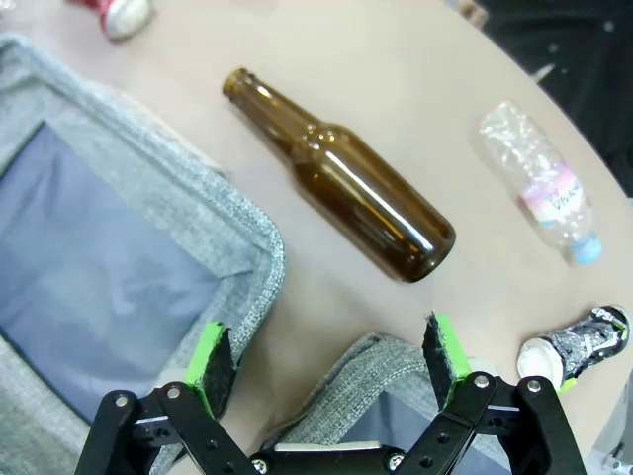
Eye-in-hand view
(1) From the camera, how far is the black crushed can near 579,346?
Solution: ~25.2 centimeters
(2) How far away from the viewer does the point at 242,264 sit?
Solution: ~24.1 centimeters
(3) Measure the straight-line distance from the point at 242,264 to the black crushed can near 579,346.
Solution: ~29.5 centimeters
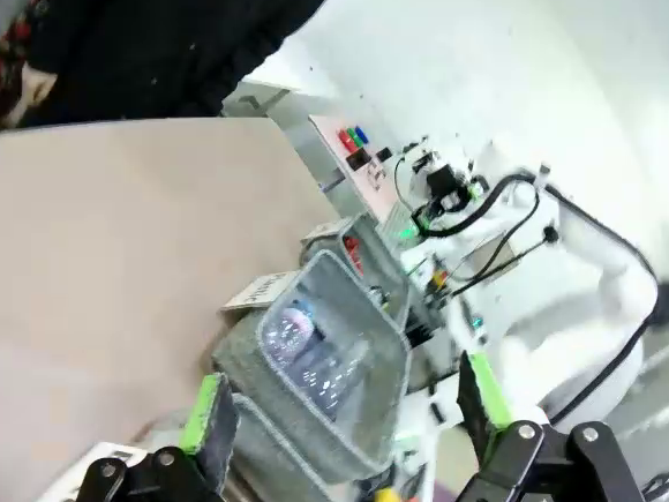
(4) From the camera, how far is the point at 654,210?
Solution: ~261.6 centimeters
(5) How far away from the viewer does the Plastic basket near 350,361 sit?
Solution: ~66.6 centimeters
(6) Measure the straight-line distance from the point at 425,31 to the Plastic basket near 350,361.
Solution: ~299.9 centimeters
